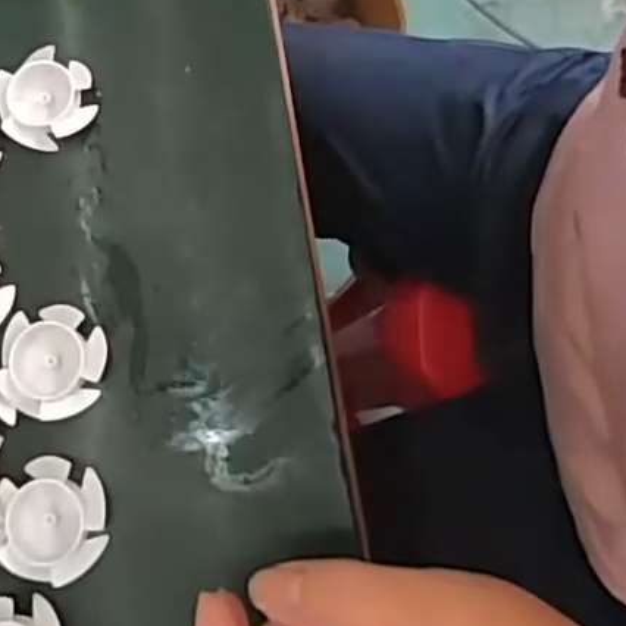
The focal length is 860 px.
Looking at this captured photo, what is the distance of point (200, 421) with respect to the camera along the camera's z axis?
1.092 ft

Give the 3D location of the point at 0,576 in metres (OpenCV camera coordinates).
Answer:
(-0.112, 0.092, 0.314)

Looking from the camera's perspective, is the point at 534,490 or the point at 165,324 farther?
the point at 534,490

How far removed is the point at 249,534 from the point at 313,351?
6.9 cm

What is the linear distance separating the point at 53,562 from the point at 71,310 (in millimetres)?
87

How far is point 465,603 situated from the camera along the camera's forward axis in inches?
10.29

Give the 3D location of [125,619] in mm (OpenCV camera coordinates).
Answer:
(-69, 107, 327)

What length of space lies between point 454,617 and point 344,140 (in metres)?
0.357

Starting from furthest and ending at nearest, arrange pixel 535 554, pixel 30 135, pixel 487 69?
pixel 487 69 → pixel 535 554 → pixel 30 135

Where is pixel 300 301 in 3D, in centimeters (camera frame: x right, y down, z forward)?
(-0.6, -0.6, 33.7)

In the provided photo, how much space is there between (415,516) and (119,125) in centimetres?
28.2

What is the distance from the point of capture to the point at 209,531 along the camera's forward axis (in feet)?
1.090

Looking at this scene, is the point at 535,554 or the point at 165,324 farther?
the point at 535,554

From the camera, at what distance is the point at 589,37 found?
1123 millimetres

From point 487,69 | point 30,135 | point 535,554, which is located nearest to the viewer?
point 30,135

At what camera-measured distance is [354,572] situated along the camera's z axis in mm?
267

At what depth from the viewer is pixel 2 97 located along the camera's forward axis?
32.6 cm

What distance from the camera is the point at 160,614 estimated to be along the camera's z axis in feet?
1.086

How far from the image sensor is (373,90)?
54.4 centimetres

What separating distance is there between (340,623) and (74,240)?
16.8cm

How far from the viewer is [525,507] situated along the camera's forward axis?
51.3 centimetres

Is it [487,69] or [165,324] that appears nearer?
[165,324]

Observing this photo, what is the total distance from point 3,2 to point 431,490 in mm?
354
